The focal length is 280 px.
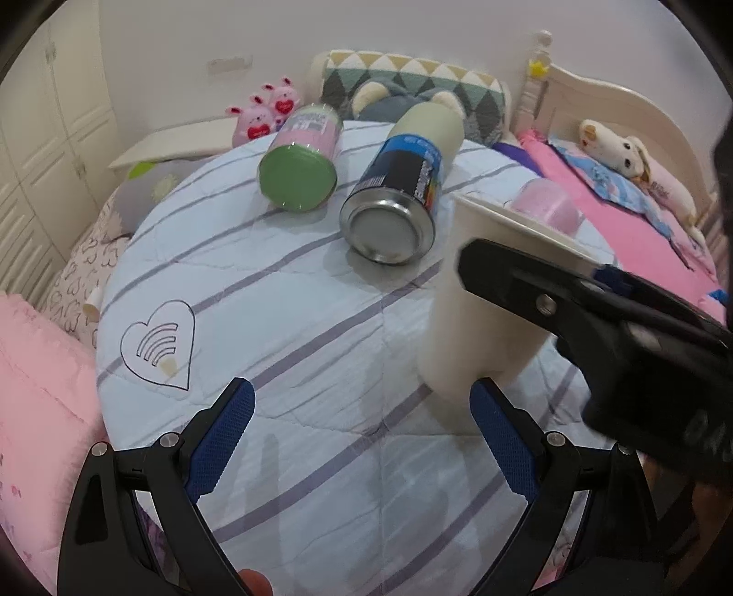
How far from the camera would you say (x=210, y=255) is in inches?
7.62

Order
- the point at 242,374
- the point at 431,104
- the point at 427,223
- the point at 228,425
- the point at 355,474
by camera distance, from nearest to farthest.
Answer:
the point at 228,425, the point at 355,474, the point at 242,374, the point at 427,223, the point at 431,104

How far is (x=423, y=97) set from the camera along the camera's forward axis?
71.4cm

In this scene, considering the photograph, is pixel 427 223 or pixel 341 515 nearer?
pixel 341 515

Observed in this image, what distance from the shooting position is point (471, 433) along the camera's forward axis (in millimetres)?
132

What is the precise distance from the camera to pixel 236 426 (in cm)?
9.1

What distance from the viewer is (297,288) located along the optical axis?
0.181 meters

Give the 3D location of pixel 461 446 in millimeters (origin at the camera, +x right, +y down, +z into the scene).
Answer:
(53, 76, 128)

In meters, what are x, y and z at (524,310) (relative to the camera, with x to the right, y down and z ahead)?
(0.045, 0.003, 0.068)

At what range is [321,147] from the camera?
0.636ft

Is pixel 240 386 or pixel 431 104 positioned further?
pixel 431 104

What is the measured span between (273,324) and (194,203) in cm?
17.1

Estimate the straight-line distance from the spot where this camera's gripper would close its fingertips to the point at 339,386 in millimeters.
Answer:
21

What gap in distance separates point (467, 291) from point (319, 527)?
122 mm

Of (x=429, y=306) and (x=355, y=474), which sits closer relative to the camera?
(x=355, y=474)

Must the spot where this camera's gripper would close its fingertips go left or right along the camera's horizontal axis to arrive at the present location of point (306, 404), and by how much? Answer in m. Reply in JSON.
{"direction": "left", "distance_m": 0.028}

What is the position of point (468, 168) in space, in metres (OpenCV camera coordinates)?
(0.135, -0.166, 0.307)

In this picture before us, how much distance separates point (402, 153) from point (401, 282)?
98mm

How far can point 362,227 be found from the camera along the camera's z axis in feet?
0.584

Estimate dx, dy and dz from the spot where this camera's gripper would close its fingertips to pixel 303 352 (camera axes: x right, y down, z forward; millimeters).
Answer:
(-31, -6, 24)

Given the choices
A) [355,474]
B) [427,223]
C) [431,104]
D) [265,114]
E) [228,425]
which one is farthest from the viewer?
[265,114]

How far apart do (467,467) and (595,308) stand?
0.362ft

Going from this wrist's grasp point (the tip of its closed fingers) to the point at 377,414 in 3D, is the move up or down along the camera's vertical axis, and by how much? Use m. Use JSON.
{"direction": "down", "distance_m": 0.023}

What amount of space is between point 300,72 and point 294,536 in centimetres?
135.2

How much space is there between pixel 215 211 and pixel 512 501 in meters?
0.310

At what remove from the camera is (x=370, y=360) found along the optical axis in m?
0.155

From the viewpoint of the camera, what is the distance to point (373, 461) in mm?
122
